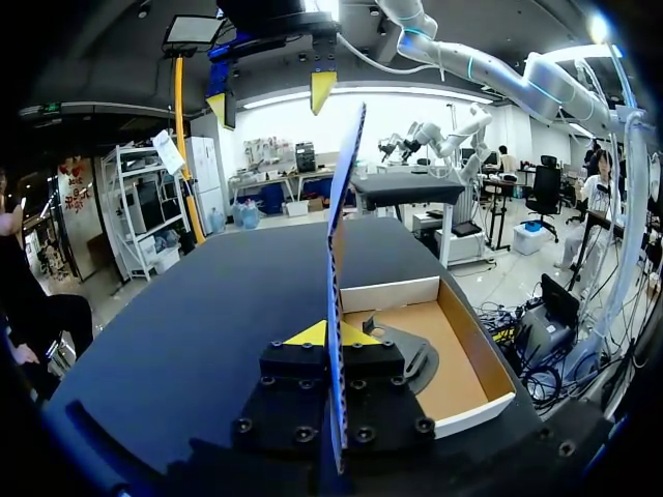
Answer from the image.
distance camera the stand at pixel <416, 356>
Report lengths in m. Leave out the unit. -> 0.170
Where along the depth axis is pixel <365, 79>, counting from the camera (m)? Leave out the unit. -> 3.660
Can you estimate how far the stand at pixel <416, 356> is from pixel <418, 105> (m)? Leave out the unit. -> 5.410
How much farther than pixel <481, 367> is pixel <306, 286> from the camera (m)? Leave out the unit. -> 0.211
Which one is farther, camera-wise: pixel <399, 264> or pixel <364, 296>? -> pixel <399, 264>
